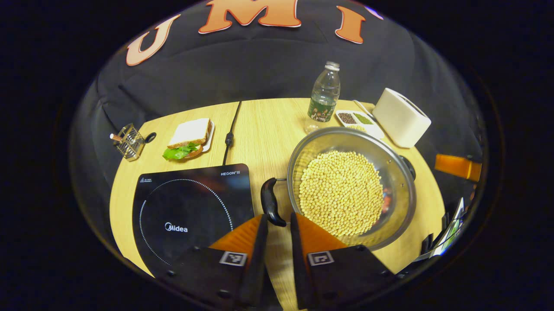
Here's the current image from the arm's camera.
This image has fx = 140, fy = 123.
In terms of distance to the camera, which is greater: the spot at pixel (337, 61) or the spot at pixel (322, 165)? spot at pixel (337, 61)
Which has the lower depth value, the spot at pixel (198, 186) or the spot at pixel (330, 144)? spot at pixel (198, 186)
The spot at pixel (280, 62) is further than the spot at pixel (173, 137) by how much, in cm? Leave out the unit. 9.8
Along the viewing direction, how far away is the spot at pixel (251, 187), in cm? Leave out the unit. 28.9
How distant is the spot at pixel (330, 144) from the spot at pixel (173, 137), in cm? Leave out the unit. 42.6
